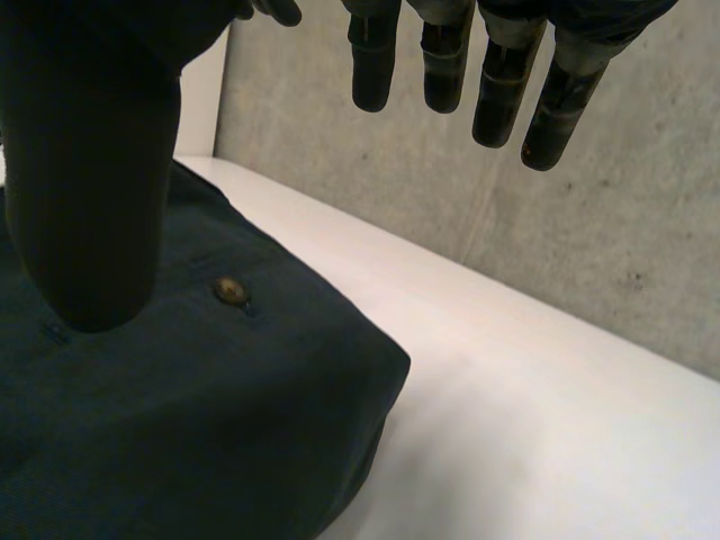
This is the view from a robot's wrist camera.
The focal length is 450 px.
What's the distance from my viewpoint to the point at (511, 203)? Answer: 59.7 centimeters.
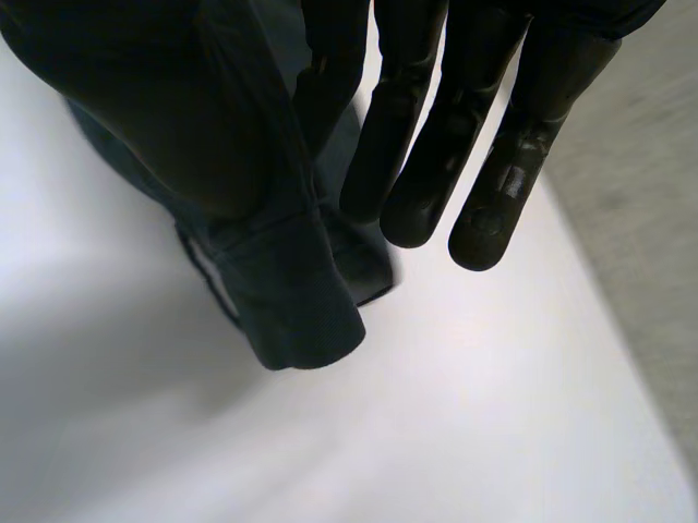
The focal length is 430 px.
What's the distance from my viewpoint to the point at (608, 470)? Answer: 48.0 centimeters.
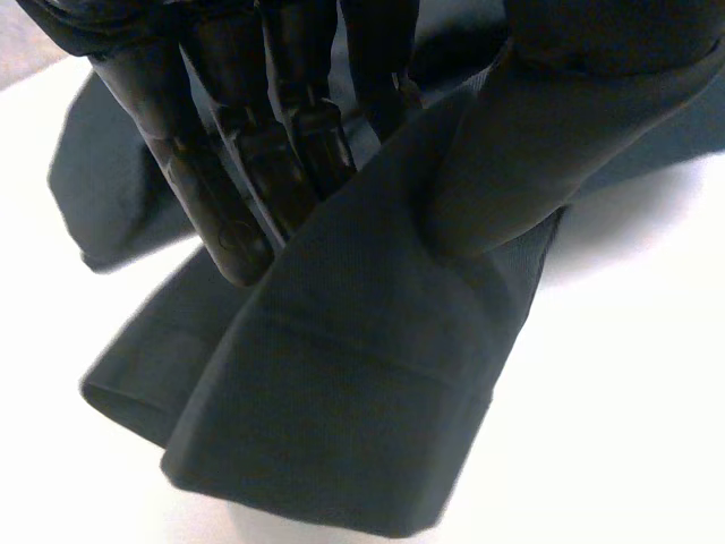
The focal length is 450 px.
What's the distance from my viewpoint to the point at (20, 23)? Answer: 51.3 centimeters.
